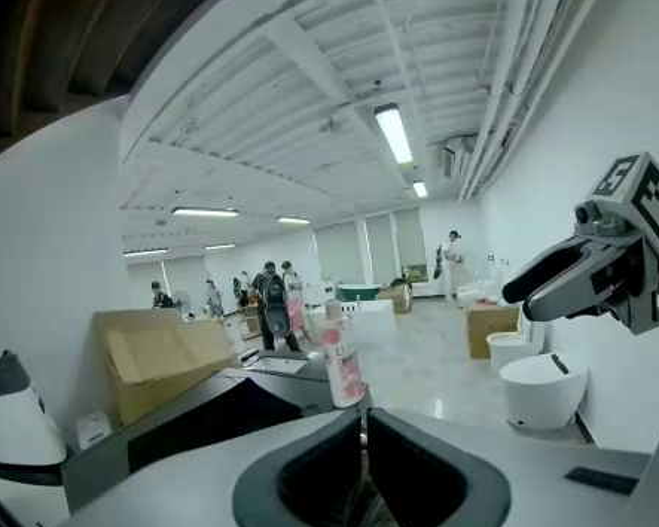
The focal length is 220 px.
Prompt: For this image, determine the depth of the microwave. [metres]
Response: not in this picture

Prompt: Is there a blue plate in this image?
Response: no

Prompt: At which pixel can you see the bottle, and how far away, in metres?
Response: (344, 365), 0.39 m

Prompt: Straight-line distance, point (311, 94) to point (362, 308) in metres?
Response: 2.89 m

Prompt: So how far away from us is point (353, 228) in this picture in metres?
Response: 5.23 m

